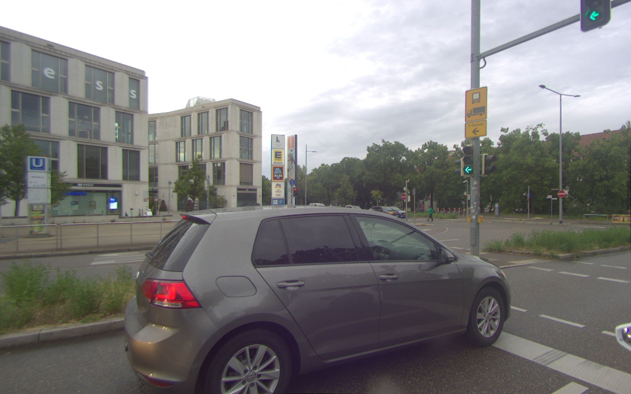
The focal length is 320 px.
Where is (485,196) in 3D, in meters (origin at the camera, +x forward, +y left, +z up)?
(56.71, -29.33, 0.55)

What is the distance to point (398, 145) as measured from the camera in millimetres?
60637

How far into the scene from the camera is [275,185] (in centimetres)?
3932

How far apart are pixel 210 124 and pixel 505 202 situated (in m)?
47.3

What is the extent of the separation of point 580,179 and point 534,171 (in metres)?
5.61

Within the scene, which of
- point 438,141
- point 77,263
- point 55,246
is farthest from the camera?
point 438,141

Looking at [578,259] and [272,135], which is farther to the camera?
[272,135]

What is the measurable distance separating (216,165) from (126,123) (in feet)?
45.1

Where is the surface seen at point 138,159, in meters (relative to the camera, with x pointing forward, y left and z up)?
(37.55, 20.80, 4.47)

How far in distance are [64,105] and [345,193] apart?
4095cm

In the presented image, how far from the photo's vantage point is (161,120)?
55.9 meters

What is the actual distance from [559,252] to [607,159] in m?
43.7

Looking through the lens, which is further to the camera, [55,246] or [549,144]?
[549,144]

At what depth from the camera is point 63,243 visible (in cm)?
1266

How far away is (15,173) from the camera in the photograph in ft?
68.0

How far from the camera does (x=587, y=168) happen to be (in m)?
41.2

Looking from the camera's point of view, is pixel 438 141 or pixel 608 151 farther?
pixel 438 141

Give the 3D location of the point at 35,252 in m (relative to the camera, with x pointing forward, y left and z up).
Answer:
(10.59, 9.25, -1.66)

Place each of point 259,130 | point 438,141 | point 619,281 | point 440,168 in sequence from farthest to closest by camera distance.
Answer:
1. point 438,141
2. point 440,168
3. point 259,130
4. point 619,281

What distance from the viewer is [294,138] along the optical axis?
39.3 m

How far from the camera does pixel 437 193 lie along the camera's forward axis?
57764 mm

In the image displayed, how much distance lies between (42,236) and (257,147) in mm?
38687

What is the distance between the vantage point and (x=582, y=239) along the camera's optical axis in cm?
1120
